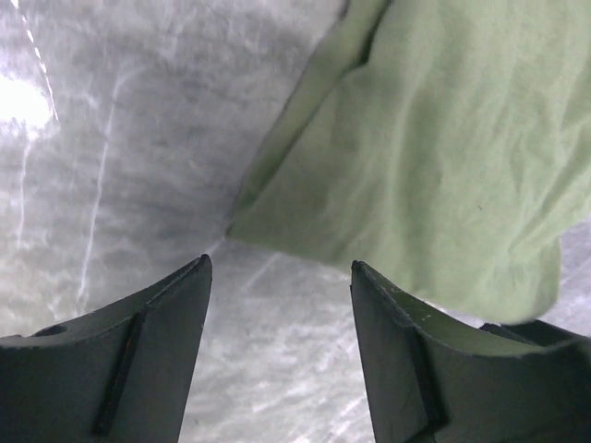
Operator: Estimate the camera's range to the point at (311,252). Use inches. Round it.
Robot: approximately 6 in
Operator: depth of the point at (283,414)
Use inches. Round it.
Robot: approximately 10 in
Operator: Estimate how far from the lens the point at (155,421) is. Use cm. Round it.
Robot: approximately 9 cm
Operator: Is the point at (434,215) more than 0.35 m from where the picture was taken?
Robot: no
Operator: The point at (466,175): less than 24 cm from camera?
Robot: yes
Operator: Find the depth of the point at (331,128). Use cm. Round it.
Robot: approximately 13 cm
